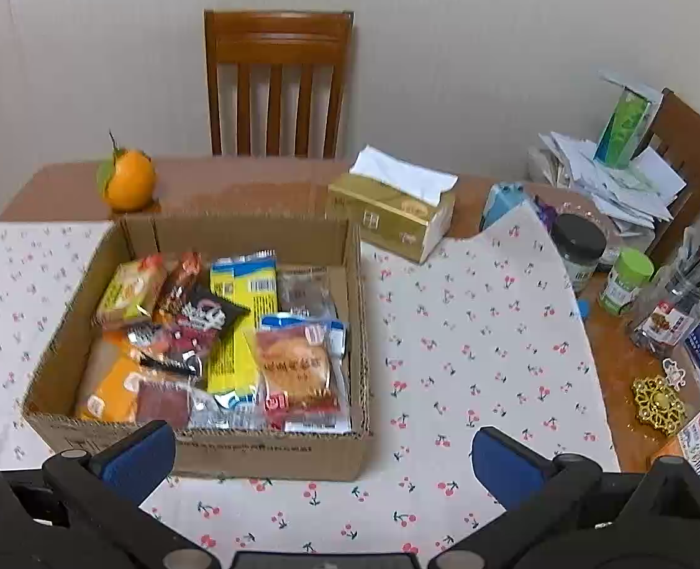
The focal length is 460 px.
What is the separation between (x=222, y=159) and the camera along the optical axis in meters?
0.680

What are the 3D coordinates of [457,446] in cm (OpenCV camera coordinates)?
(9.3, 13.6, 36.9)

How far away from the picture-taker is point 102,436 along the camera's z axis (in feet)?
0.904

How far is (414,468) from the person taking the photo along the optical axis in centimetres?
35.1

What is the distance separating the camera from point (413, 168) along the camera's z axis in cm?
58.4

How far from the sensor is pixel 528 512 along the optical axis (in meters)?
0.067

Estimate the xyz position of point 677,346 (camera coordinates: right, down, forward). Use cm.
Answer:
(41.1, 6.7, 46.8)

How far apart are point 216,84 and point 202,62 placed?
107 mm

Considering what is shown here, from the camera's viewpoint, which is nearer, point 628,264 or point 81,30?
point 628,264

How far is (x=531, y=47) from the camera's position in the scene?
111.6 cm

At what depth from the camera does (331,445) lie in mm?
287

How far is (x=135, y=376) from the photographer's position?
337 millimetres

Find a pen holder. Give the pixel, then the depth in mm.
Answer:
(674, 302), 422 mm

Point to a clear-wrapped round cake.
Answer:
(295, 370)

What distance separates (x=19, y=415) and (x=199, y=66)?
3.618 feet

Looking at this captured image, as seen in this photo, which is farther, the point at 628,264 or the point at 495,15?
the point at 495,15

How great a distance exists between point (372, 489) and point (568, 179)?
982 millimetres

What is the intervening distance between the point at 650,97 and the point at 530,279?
2.922 feet

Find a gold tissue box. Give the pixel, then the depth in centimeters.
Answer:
[391,209], 51.2 centimeters

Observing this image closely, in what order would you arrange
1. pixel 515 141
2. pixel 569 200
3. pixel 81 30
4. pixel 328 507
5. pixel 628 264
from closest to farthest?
pixel 328 507
pixel 628 264
pixel 569 200
pixel 81 30
pixel 515 141

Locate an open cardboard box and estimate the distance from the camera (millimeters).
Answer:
[356,338], 375 millimeters
